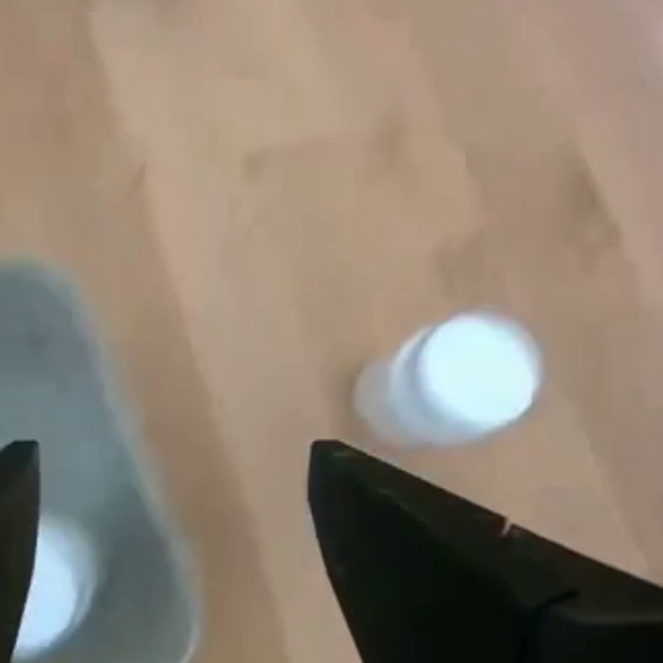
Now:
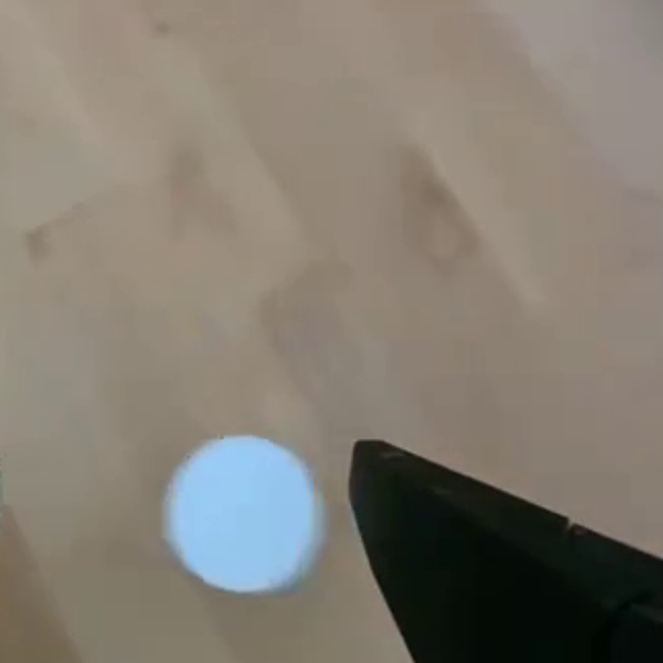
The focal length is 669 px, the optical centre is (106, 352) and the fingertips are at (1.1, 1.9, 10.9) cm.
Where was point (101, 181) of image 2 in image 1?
[316, 128]
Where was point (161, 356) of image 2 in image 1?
[346, 279]
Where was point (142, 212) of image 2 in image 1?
[347, 160]
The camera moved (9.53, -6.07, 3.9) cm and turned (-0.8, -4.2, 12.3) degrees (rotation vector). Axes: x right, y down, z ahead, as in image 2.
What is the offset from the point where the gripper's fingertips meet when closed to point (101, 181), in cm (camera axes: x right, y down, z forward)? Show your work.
Same point in image 1: (316, 128)
Lens distortion: small
Corrected for the turn = (316, 128) rotated by (0.8, 4.2, -12.3) degrees = (316, 66)
Disparity in x = 316 - 101 = 215 px
Pixels from centre = 316 - 106 = 210 px
Depth = (focal length × move right - pixels from centre × move ahead) / disparity = (669 × 9.53 - 210 × 3.9) / 215 = (6375.57 - 819) / 215 = 5556.57 / 215 = 25.8 cm
Right of the camera = (x - centre x) × depth / focal length = (101 - 106) × 25.8 / 669 = -0.2 cm
Down from the camera = (y - centre y) × depth / focal length = (181 - 352) × 25.8 / 669 = -6.6 cm
From the fingertips = (right, down, depth) - fingertips = (-0.2, -6.6, 25.8) - (1.1, 1.9, 10.9) = (-1.3, -8.5, 14.9) cm
Between the fingers? no
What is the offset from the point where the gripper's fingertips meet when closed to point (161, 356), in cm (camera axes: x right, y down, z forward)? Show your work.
Same point in image 1: (346, 279)
Lens distortion: small
Corrected for the turn = (346, 279) rotated by (0.8, 4.2, -12.3) degrees = (380, 211)
Disparity in x = 380 - 161 = 219 px
Pixels from centre = 380 - 106 = 274 px
Depth = (focal length × move right - pixels from centre × move ahead) / disparity = (669 × 9.53 - 274 × 3.9) / 219 = (6375.57 - 1068.6) / 219 = 5306.97 / 219 = 24.2 cm
Right of the camera = (x - centre x) × depth / focal length = (161 - 106) × 24.2 / 669 = 2.0 cm
Down from the camera = (y - centre y) × depth / focal length = (356 - 352) × 24.2 / 669 = 0.1 cm
From the fingertips = (right, down, depth) - fingertips = (2.0, 0.1, 24.2) - (1.1, 1.9, 10.9) = (0.9, -1.8, 13.3) cm
Between the fingers? no
